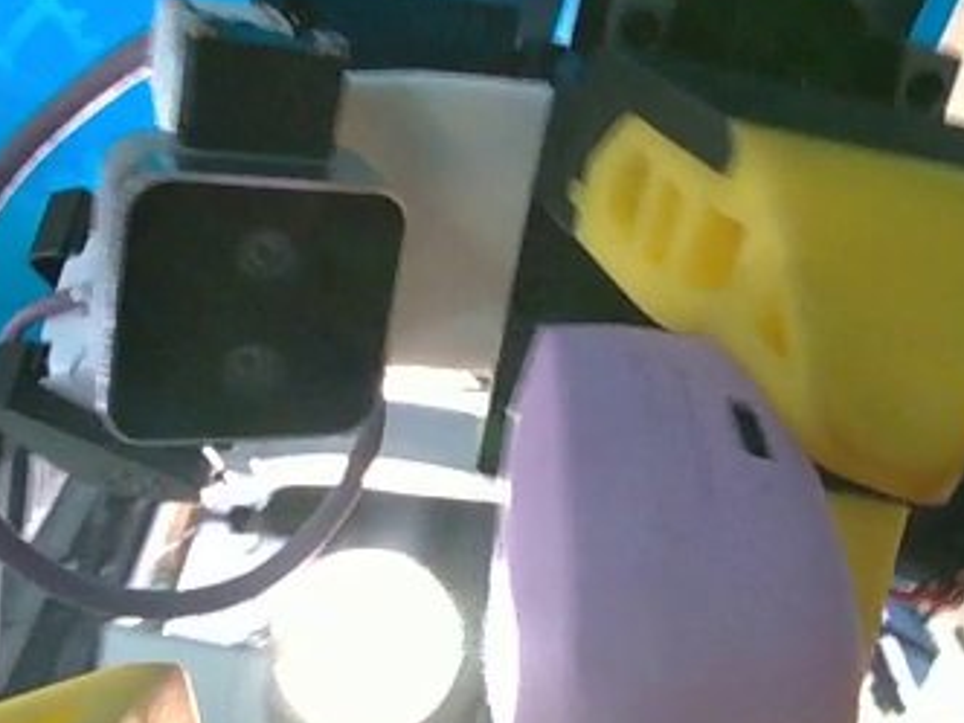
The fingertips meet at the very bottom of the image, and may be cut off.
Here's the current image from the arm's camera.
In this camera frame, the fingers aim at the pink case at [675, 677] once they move up.
